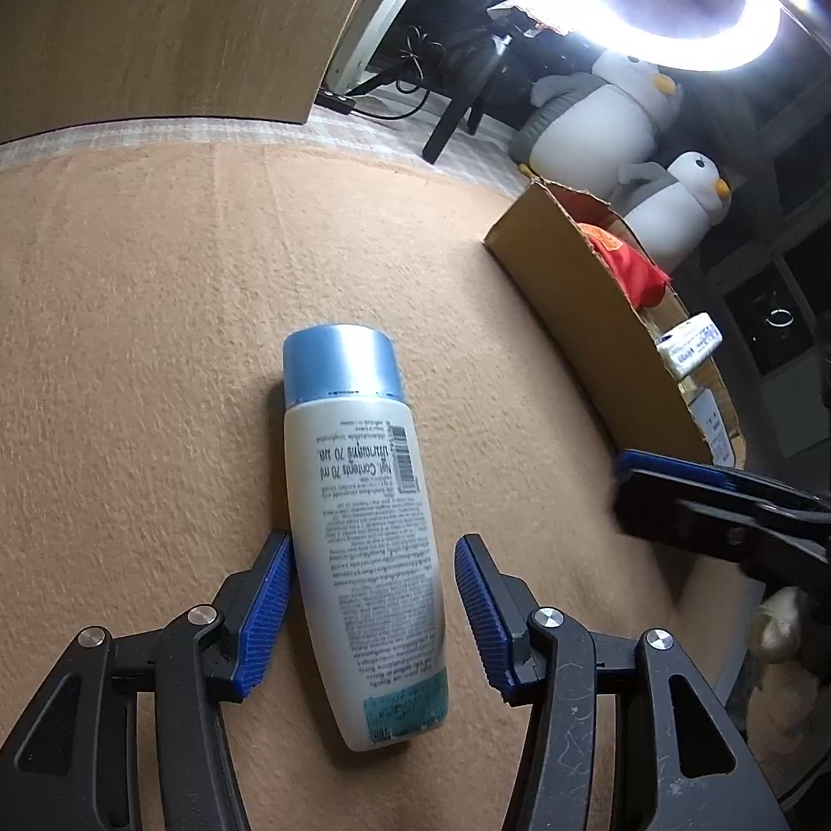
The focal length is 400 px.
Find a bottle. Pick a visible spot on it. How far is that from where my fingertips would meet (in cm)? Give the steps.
Where the fingertips would meet: at (375, 539), depth ≈ 13.1 cm
Bottle: at (362, 543), depth ≈ 10.9 cm
Ahead = object depth - fingertip depth = 10.9 - 13.1 = -2.2 cm
Right of the fingertips ≈ -0.4 cm
Down from the fingertips ≈ -0.5 cm
Distance = sqrt(ahead^2 + right^2 + down^2) = sqrt((-2.2)^2 + (-0.4)^2 + (-0.5)^2) = 2.3 cm
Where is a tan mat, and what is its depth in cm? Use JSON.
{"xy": [54, 382], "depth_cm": 10.8}
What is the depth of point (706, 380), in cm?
27.6
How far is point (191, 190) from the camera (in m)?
0.165
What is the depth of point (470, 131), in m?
0.381
